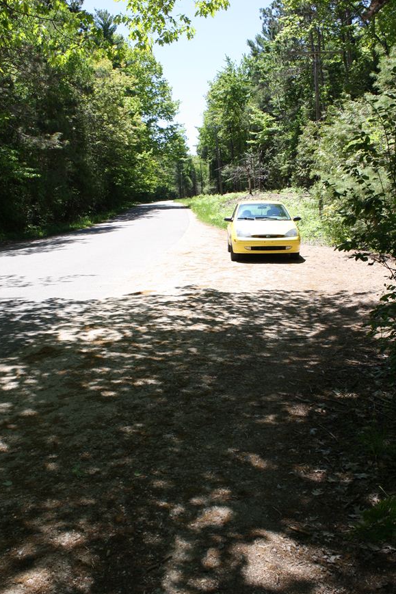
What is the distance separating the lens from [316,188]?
56.5 ft

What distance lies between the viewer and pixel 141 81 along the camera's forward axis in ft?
186

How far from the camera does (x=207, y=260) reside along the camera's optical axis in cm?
1302

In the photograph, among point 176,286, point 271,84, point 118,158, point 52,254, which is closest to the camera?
point 176,286

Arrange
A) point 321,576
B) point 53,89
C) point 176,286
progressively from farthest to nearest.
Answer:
1. point 53,89
2. point 176,286
3. point 321,576

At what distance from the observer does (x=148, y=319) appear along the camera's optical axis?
735 cm

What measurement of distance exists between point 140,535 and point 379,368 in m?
3.26

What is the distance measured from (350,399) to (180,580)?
8.29 ft

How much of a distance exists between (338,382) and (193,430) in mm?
1700

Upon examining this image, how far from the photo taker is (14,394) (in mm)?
4835

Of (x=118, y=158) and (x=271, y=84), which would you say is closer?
(x=118, y=158)

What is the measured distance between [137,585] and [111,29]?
6017cm

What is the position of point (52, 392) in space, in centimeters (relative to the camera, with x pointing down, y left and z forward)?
(99, 150, 484)

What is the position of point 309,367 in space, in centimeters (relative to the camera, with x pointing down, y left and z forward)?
(79, -125, 525)

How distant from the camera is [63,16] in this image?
401 inches

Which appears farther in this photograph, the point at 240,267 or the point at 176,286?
the point at 240,267

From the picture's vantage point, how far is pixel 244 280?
10.2 metres

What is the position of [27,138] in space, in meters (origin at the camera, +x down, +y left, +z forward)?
(-7.54, 8.12, 21.96)

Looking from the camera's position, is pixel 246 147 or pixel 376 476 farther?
pixel 246 147

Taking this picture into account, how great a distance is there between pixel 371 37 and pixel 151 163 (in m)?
43.2

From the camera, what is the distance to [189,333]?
21.7ft

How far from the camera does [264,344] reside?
6100 millimetres

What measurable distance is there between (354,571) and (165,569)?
3.23 feet
